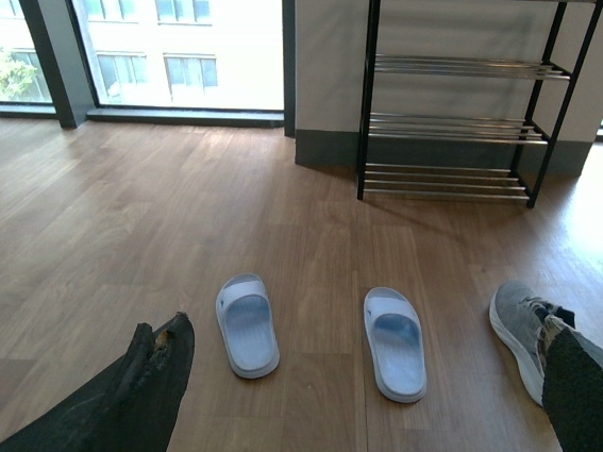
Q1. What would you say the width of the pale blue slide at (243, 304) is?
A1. My estimate is 9 cm.

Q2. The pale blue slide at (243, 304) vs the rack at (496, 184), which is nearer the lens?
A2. It looks like the pale blue slide is nearer.

